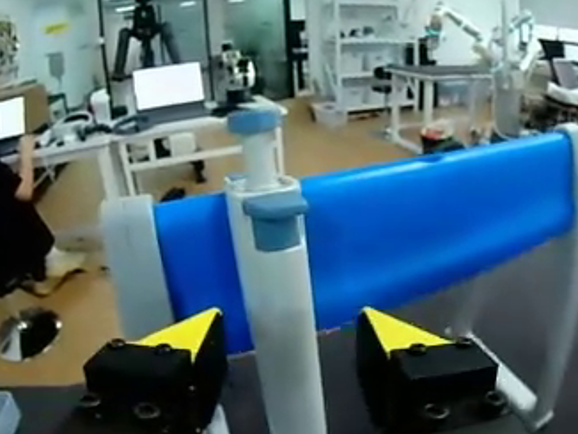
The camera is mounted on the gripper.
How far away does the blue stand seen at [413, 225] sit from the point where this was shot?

About 6.8 in.

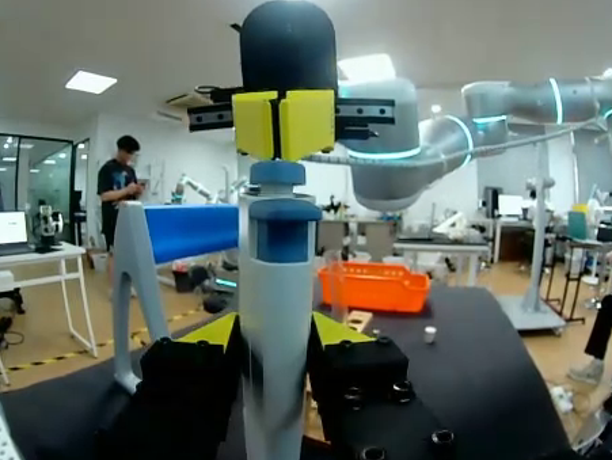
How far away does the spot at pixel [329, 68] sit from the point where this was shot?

About 6.7 in.

